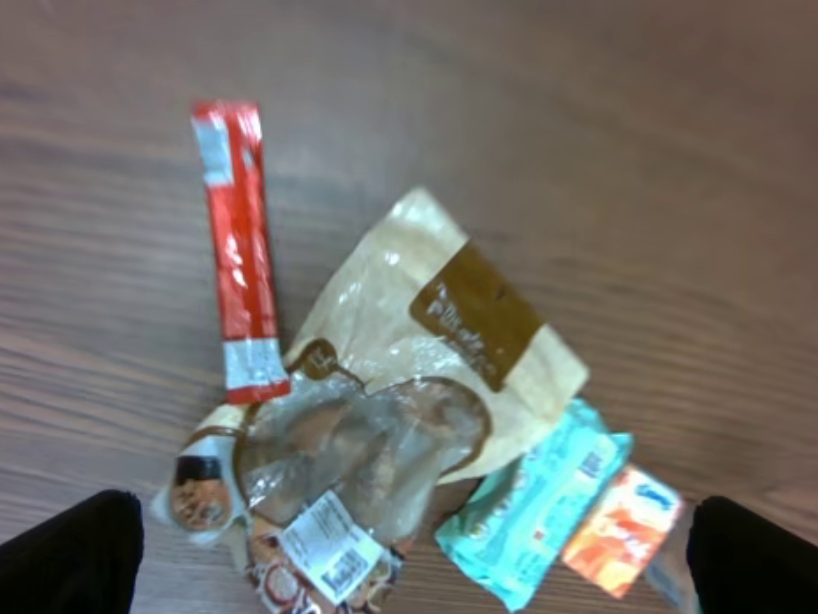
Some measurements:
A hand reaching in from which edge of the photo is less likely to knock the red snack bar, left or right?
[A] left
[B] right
B
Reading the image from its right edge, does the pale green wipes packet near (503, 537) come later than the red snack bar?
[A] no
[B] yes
A
